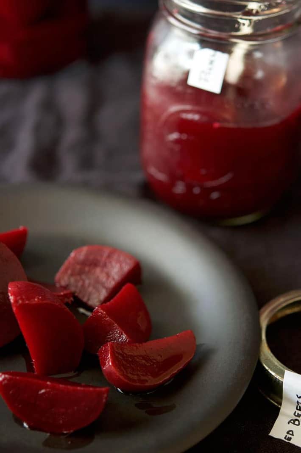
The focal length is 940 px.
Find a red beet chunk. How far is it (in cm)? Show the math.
Pixel: (146, 362)
Endpoints: (102, 372), (195, 349)
Size in pixels = sqrt((195 - 102)**2 + (372 - 349)**2) = 96 px
Physical size ~ 4.1 cm
Depth = focal length * physical size / size in pixels = 940 * 4.1 / 96 = 40.1 cm
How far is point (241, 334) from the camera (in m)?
0.428
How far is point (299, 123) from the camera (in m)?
0.511
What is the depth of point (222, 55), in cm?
47.4
